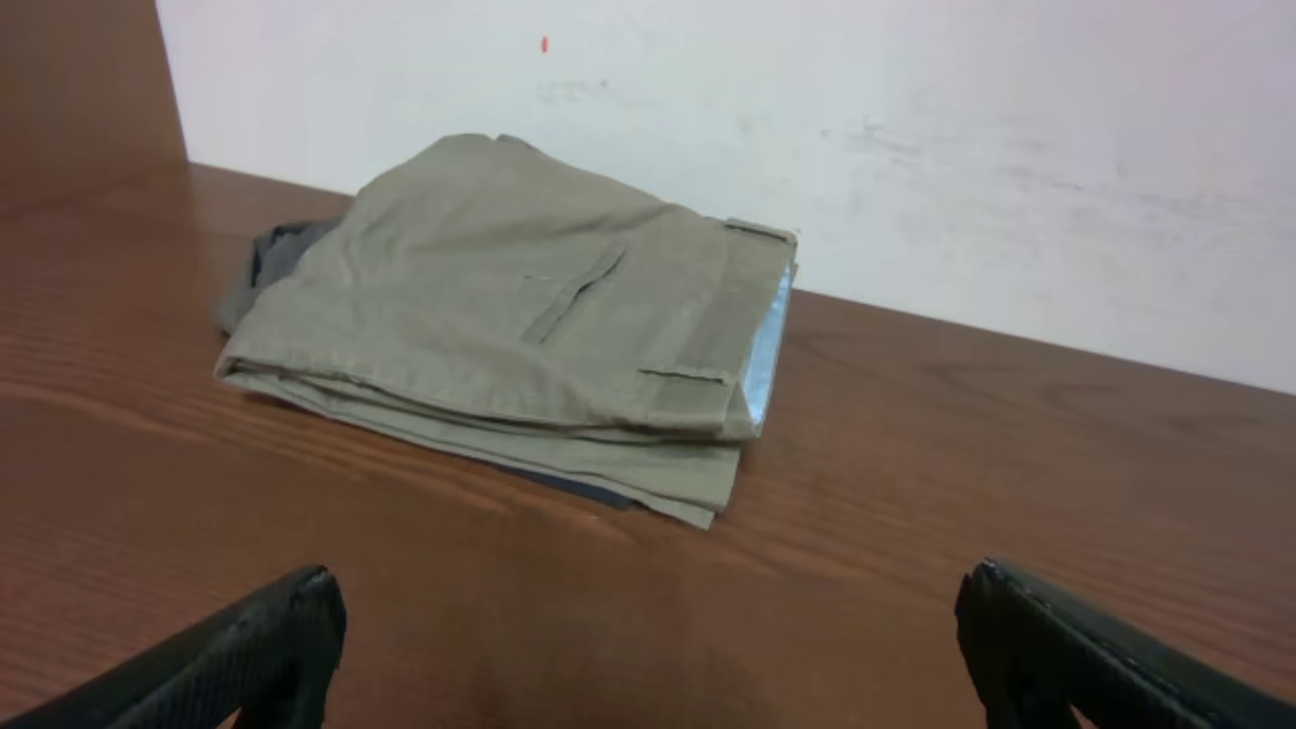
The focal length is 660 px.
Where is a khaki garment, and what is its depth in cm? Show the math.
Position in the image: (515, 316)
Endpoints: (314, 245), (742, 372)
Apparent size = √((742 − 314)² + (372 − 245)²) = 446 px
Real size ≈ 26.0 cm
Distance from the camera = focal length × real size / apparent size = 660 × 26.0 / 446 = 38.5 cm
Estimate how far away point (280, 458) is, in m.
0.330
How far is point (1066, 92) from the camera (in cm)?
49.0
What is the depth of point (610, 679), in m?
0.258
